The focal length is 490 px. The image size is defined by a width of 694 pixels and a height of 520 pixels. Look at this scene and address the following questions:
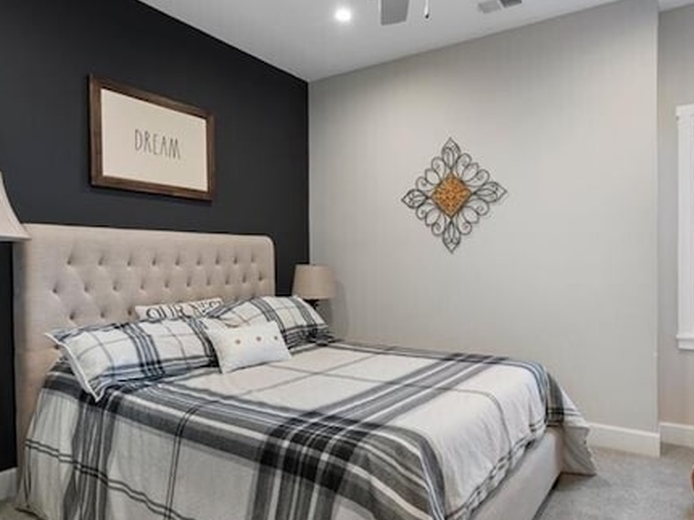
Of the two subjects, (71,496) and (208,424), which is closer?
(208,424)

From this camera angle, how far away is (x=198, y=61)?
3.51 m

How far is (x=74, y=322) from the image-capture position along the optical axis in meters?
2.73

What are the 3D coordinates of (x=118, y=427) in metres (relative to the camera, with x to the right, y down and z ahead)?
(-0.91, 0.68, 2.06)

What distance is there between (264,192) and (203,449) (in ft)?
8.46

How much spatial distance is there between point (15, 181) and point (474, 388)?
248cm

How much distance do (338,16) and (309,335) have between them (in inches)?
82.9

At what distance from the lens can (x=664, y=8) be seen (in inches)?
118

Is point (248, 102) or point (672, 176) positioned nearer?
point (672, 176)

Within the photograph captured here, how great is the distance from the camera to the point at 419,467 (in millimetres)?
1410

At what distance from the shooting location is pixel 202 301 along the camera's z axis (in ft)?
10.8

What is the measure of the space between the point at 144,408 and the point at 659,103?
3416 mm

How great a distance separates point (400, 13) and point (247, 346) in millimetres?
1842

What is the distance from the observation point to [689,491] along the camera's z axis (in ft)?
7.61

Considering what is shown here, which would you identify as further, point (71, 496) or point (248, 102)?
point (248, 102)

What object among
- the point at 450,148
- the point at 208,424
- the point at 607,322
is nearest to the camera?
the point at 208,424

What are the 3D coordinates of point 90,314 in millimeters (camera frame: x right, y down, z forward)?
(-1373, 299, 2796)

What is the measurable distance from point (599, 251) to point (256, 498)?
2478 mm

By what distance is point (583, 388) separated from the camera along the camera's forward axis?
10.0 ft

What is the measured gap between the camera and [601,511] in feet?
7.19

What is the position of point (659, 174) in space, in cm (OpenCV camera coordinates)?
(203, -55, 301)

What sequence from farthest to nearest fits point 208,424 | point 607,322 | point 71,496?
point 607,322
point 71,496
point 208,424

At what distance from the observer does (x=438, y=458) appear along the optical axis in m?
1.50
